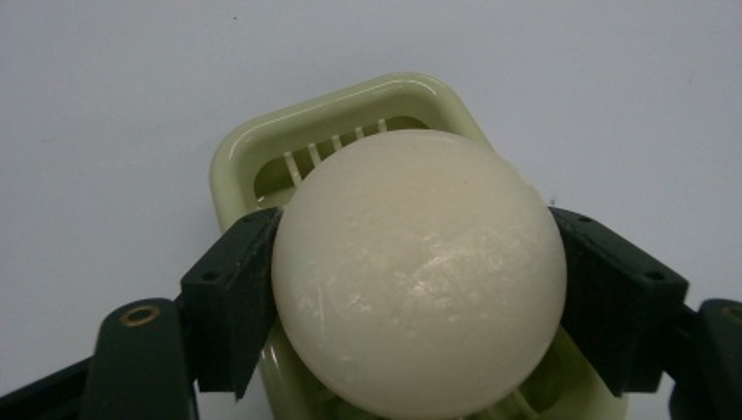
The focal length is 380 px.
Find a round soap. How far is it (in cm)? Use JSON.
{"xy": [420, 268], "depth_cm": 7.1}
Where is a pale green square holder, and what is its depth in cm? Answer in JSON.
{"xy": [279, 144], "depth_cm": 12.6}
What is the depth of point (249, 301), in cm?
7.4
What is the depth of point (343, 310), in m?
0.071
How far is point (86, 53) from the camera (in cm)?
17.8
